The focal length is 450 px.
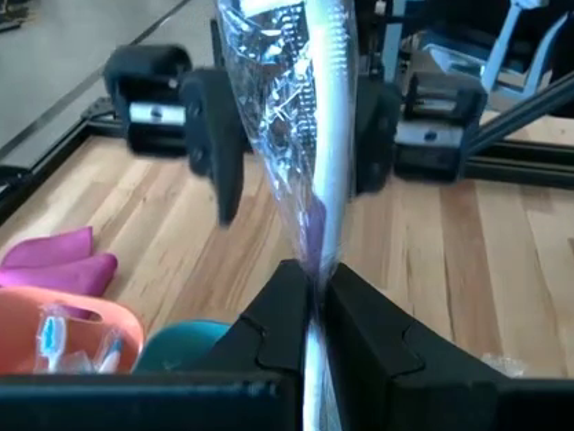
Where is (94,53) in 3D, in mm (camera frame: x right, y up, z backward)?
(-1490, 1255, -3375)

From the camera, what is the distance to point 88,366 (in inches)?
12.75

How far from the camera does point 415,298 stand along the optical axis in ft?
1.45

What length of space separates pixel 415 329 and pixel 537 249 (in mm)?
490

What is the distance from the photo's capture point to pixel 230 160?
19.7cm

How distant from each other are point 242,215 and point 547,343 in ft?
1.10

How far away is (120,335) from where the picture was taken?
1.124 feet

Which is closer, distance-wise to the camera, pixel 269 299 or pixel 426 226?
pixel 269 299

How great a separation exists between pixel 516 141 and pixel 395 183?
0.19 meters

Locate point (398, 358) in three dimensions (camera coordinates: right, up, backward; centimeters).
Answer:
(1.6, -2.0, -6.3)

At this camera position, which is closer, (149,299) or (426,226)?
(149,299)

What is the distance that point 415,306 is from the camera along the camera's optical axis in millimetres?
434

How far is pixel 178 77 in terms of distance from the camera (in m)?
0.23

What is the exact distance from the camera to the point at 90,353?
0.33 metres

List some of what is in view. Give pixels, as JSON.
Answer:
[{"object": "wrapped toothbrush", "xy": [291, 86]}]

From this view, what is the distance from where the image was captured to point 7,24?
12.491 ft

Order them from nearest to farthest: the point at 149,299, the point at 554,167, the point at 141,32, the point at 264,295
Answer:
1. the point at 264,295
2. the point at 149,299
3. the point at 554,167
4. the point at 141,32

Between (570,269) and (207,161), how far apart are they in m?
0.43
